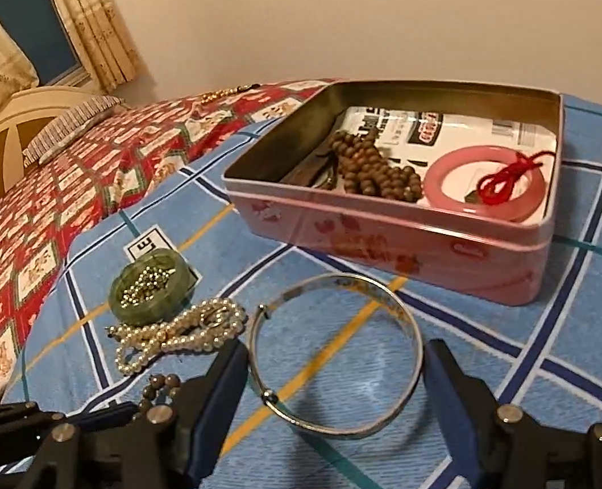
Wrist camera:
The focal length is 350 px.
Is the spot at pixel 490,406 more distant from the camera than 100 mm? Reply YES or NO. NO
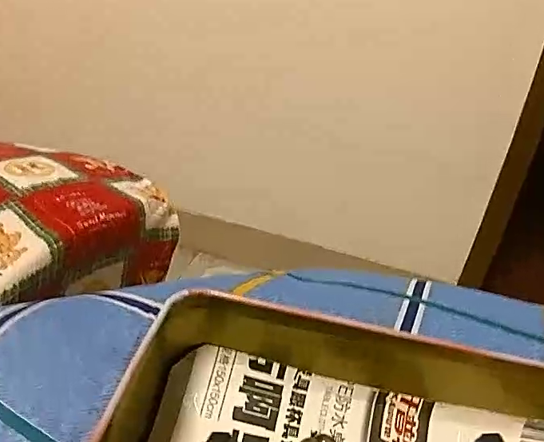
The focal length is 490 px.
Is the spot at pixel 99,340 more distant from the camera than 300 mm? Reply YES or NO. NO
